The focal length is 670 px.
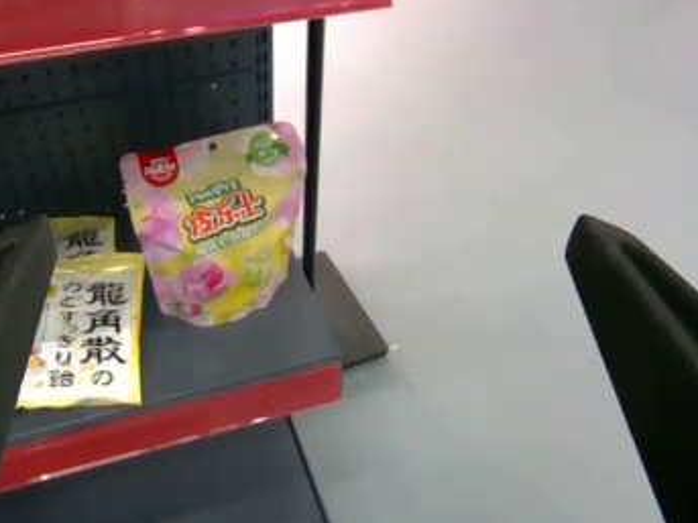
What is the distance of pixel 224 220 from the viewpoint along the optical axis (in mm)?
640

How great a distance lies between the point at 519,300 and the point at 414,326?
25.2 cm

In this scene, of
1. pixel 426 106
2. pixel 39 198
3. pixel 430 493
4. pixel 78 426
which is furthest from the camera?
pixel 426 106

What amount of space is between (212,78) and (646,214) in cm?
132.6

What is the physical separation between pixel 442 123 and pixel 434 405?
89.0 cm

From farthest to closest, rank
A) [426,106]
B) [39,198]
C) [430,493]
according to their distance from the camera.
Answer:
1. [426,106]
2. [430,493]
3. [39,198]

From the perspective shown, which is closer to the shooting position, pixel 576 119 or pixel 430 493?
pixel 430 493

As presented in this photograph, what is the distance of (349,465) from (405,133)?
3.202 feet

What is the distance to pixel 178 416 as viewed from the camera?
25.41 inches

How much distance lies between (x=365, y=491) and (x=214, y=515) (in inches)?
10.50

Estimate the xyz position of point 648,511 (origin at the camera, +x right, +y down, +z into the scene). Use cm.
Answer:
(49.3, 41.9, 119.6)

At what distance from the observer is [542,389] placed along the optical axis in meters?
1.333

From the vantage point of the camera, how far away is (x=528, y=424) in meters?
1.274

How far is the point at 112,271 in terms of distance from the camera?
725 mm

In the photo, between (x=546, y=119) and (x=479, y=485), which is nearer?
(x=479, y=485)

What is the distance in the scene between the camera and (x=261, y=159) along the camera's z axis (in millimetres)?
626

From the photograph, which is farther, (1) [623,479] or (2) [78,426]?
(1) [623,479]

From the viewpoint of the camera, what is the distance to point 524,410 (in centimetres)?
129.3

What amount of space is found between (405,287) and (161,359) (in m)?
0.854

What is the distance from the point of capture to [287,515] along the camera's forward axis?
1005 millimetres

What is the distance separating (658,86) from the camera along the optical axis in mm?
2129

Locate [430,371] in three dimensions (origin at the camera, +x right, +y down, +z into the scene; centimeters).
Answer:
(15.3, 21.3, 131.9)

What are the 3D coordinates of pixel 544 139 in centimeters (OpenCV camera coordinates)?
(51.6, -32.4, 188.8)
